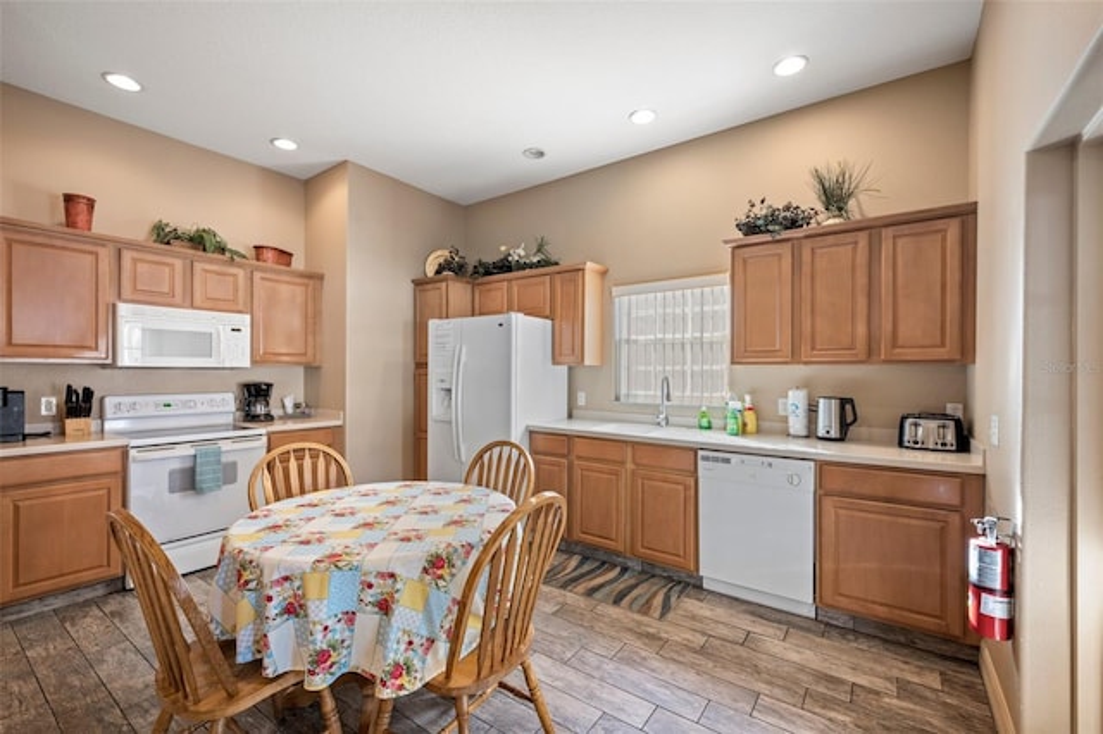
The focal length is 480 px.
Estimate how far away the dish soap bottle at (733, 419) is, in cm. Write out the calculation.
Endpoints: (734, 398), (733, 435)
Physical size ≈ 25.1 cm
Size in pixels = √((734 - 733)² + (435 - 398)²) = 37 px
Depth = focal length × physical size / size in pixels = 480 × 25.1 / 37 = 325.6 cm
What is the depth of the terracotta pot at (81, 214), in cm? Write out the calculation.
Endpoints: (79, 193), (79, 230)
Physical size ≈ 23.3 cm
Size in pixels = 230 - 193 = 37 px
Depth = focal length × physical size / size in pixels = 480 × 23.3 / 37 = 302.3 cm
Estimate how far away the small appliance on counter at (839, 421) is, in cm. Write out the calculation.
Endpoints: (837, 396), (837, 441)
Physical size ≈ 26.8 cm
Size in pixels = 441 - 396 = 45 px
Depth = focal length × physical size / size in pixels = 480 × 26.8 / 45 = 285.9 cm
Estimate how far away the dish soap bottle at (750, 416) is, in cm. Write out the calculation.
Endpoints: (749, 394), (749, 435)
Physical size ≈ 27.7 cm
Size in pixels = 435 - 394 = 41 px
Depth = focal length × physical size / size in pixels = 480 × 27.7 / 41 = 324.3 cm
